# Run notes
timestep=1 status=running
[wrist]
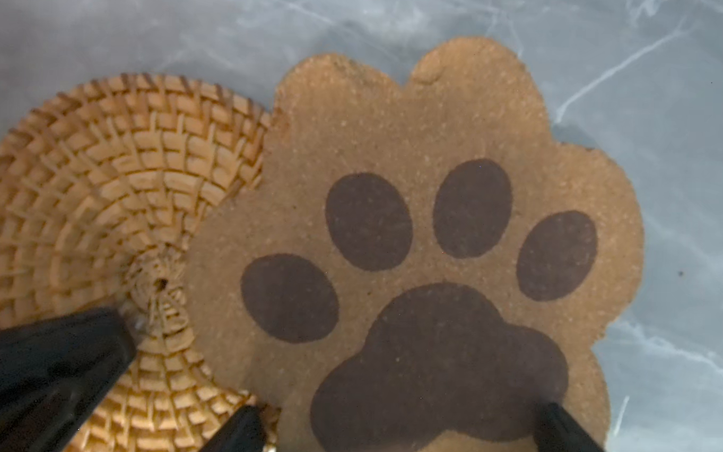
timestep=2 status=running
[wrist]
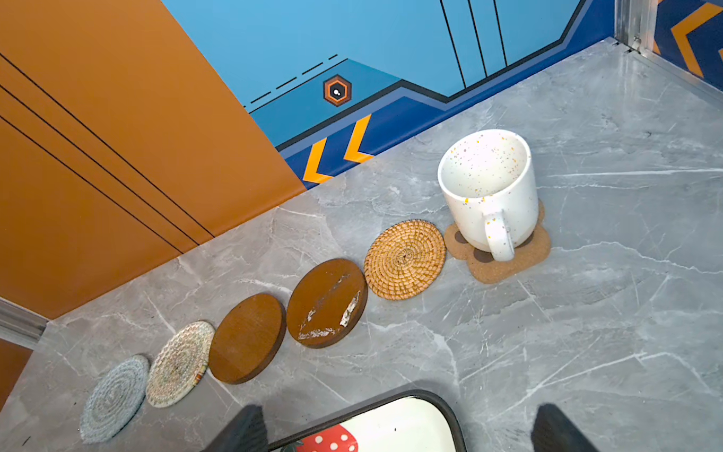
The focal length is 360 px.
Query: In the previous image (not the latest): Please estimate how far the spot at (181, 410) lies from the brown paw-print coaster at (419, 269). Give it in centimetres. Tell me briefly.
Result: Just about 7.6 centimeters.
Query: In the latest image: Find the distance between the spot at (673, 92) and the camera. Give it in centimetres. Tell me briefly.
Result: About 39.0 centimeters.
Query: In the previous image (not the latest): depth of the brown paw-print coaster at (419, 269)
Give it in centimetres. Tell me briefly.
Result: Around 9.1 centimeters.
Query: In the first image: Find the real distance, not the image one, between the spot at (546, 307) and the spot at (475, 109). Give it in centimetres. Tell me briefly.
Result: About 5.2 centimeters.
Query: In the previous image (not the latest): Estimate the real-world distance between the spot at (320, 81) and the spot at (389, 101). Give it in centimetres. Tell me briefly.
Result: Roughly 1.7 centimeters.
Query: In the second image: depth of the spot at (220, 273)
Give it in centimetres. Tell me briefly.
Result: About 60.8 centimeters from the camera.
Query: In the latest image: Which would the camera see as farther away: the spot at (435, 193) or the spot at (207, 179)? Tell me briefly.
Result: The spot at (207, 179), by depth.
